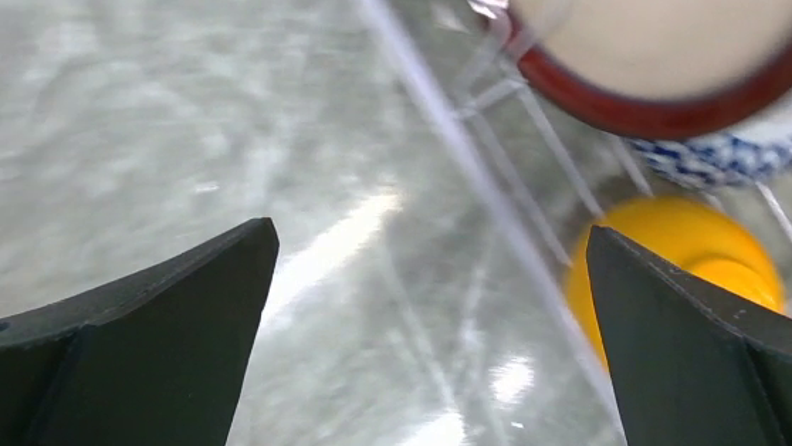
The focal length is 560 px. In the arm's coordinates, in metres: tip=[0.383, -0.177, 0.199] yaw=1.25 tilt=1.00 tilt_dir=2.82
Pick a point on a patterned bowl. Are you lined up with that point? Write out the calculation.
Patterned bowl: at (743, 154)
Where the gripper would land, going straight down: (443, 237)
Error right in the picture ≈ 0.148 m
Error up in the picture ≈ 0.043 m
Picture right, in the arm's axes = (cos(yaw), sin(yaw)) = (cos(1.25), sin(1.25)) = (0.315, 0.949)
Picture up, in the arm's axes = (-sin(yaw), cos(yaw)) = (-0.949, 0.315)
Move = error right · picture right + error up · picture up = 0.148 · (0.315, 0.949) + 0.043 · (-0.949, 0.315) = (0.006, 0.154) m
New position = tip + move = (0.383, -0.177) + (0.006, 0.154) = (0.389, -0.023) m
Distance to move = √(0.006² + 0.154²) = 0.154 m
Lined up (within 0.02 m)? 0.154 ≥ 0.02, so no
